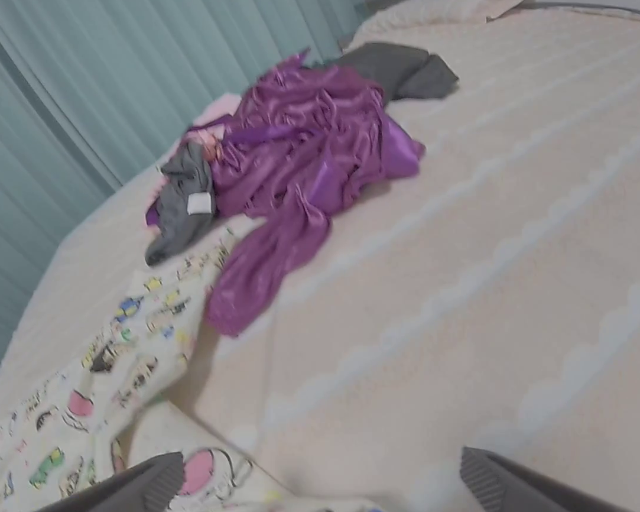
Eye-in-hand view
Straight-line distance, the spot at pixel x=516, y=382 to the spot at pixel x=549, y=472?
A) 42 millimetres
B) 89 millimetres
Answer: A) 42 millimetres
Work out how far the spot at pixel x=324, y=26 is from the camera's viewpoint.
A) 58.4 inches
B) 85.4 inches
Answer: A) 58.4 inches
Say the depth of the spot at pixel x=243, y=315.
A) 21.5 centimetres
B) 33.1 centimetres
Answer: A) 21.5 centimetres
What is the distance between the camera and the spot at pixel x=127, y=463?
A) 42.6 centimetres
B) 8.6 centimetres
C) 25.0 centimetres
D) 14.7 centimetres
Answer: D) 14.7 centimetres
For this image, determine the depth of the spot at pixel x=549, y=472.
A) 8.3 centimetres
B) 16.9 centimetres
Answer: A) 8.3 centimetres
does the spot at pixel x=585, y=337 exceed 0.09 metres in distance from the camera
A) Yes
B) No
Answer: A) Yes
